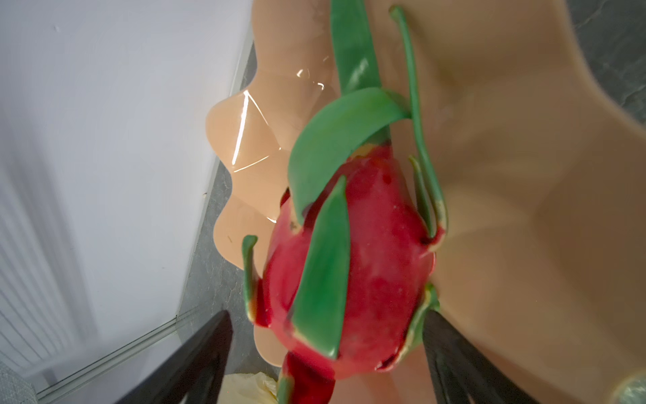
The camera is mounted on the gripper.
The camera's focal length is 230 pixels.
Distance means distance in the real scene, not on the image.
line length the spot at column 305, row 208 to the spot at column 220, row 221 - 6 inches
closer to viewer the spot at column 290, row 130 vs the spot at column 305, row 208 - The spot at column 305, row 208
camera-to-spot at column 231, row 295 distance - 15 inches
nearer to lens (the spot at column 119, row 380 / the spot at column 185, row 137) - The spot at column 185, row 137
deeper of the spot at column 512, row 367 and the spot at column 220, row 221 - The spot at column 220, row 221
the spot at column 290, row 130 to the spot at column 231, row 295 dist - 13 inches
